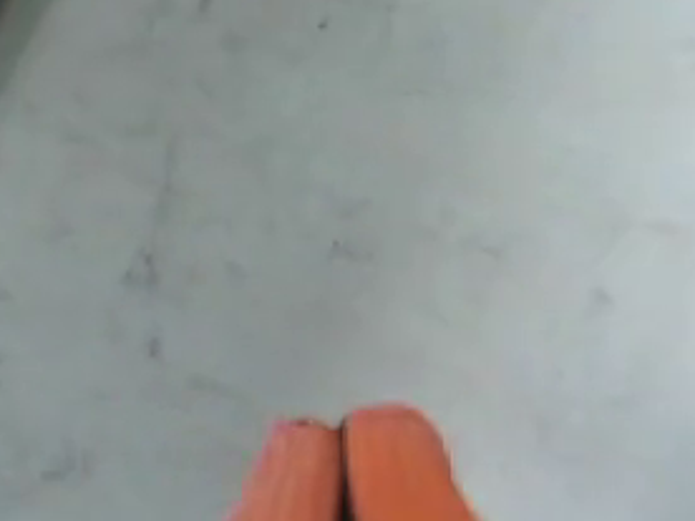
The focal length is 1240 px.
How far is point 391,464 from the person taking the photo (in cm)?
10.4

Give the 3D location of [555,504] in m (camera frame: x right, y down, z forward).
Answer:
(0.028, 0.033, 0.172)

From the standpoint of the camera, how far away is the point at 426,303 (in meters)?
0.167

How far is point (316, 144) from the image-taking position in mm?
164

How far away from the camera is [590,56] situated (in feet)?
0.516

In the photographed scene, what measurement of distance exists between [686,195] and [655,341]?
20 millimetres

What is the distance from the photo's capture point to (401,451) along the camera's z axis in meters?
0.107

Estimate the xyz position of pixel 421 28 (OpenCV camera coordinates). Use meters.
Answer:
(0.010, -0.030, 0.159)

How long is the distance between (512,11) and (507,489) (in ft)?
0.212

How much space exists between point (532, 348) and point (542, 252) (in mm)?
13

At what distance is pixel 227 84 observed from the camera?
0.538 feet

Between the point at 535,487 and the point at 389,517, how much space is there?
8.0 cm

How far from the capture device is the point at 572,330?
16.6 cm

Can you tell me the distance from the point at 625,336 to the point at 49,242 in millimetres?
79

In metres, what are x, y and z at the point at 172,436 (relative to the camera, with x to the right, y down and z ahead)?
(-0.025, 0.025, 0.176)

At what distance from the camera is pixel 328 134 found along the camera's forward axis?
0.164 meters

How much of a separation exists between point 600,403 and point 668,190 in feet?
0.099

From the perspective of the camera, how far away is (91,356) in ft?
0.574
